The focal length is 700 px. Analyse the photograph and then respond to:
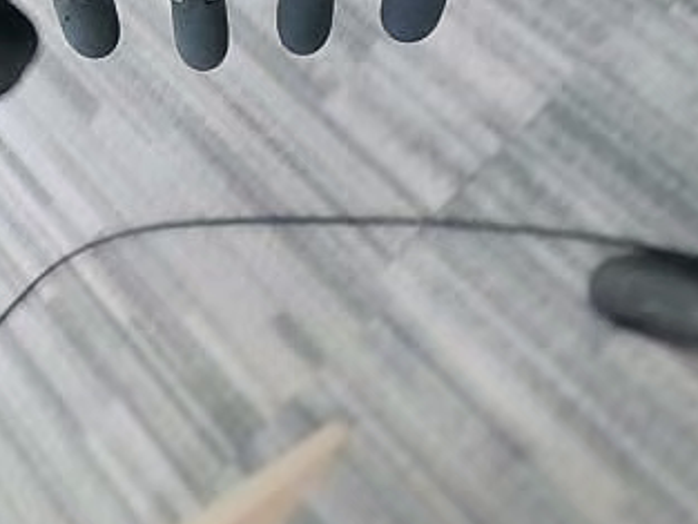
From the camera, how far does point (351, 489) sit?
0.681 meters

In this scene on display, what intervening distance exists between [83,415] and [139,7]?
0.455 metres

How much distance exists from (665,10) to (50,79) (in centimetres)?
59.4

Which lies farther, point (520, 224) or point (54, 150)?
point (54, 150)

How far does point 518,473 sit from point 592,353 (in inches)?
4.56

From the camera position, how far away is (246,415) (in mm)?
700

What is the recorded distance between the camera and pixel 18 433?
0.773 m

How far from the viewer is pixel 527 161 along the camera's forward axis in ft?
2.110

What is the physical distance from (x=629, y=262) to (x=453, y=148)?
16.0cm

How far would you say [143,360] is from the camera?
725 millimetres

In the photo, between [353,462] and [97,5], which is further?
[353,462]

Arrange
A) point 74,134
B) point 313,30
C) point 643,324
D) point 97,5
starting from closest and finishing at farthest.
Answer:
point 97,5 < point 313,30 < point 643,324 < point 74,134

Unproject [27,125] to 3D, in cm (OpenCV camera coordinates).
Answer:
(-37.0, -15.8, 75.7)

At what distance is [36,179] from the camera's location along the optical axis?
2.471ft

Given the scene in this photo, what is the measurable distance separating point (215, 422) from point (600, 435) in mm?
332

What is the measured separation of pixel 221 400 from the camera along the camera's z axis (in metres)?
0.705

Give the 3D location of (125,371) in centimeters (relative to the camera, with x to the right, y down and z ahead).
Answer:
(-23.5, 11.9, 73.1)

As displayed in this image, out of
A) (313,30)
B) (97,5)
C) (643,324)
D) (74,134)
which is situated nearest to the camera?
(97,5)

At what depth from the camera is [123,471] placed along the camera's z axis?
73.7 cm

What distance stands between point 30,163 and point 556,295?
557mm

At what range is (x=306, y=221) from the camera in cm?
68.2

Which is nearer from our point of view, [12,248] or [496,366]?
[496,366]

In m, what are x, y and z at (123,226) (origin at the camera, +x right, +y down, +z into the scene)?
(-0.239, -0.037, 0.727)
